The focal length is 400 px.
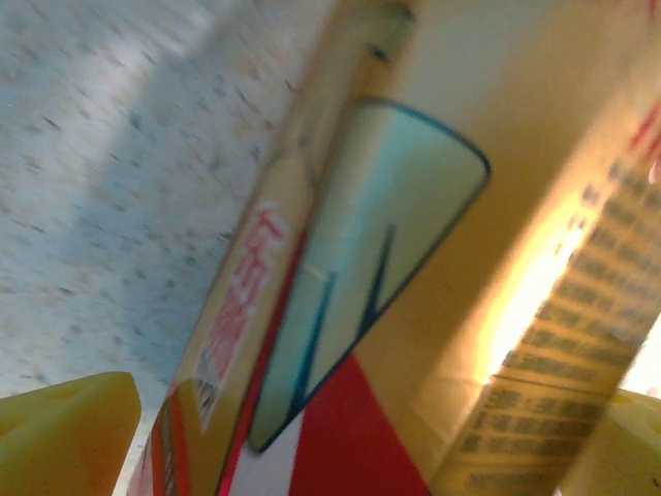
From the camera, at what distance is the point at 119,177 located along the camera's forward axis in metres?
0.115

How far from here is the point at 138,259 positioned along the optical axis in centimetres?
12.1

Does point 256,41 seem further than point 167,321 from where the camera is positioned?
No

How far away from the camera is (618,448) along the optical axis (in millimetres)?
68

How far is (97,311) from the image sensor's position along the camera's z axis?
0.126 m

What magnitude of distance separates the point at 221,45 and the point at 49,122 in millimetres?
56

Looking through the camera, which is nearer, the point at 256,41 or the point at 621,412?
the point at 621,412

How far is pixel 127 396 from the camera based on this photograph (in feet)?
0.293

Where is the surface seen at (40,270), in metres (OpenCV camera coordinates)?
(-0.091, 0.007, 0.125)

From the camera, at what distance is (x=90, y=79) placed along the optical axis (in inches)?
4.33

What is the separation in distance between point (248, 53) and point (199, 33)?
14mm

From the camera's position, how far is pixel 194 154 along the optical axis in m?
0.112

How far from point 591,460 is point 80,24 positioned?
156 mm

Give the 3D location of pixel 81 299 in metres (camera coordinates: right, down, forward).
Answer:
(-0.079, 0.016, 0.126)

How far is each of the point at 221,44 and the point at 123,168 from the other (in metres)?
0.045

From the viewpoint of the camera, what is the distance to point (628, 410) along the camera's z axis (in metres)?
0.071

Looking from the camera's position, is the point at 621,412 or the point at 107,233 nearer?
the point at 621,412
